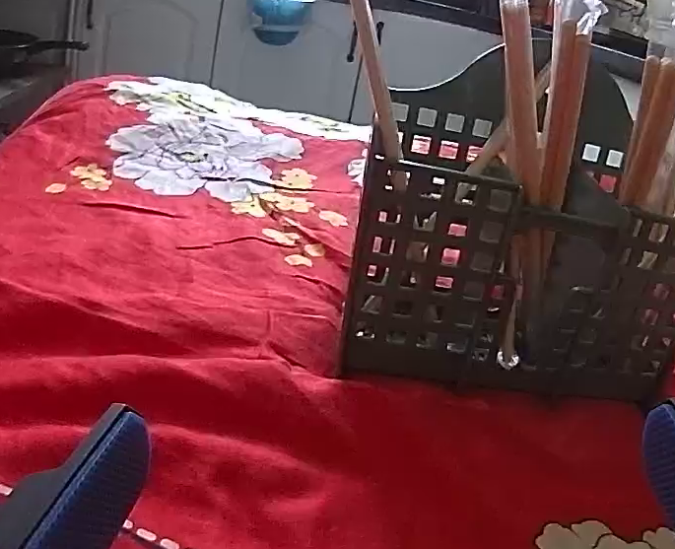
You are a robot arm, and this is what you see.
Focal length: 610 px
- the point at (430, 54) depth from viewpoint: 161.1 centimetres
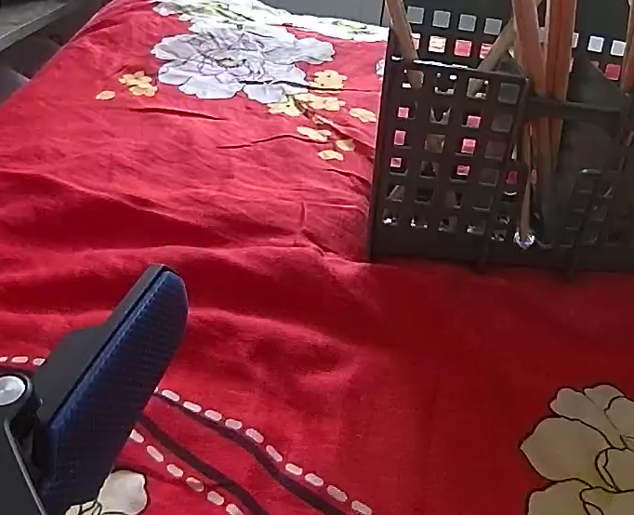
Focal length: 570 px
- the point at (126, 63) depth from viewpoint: 45.7 centimetres
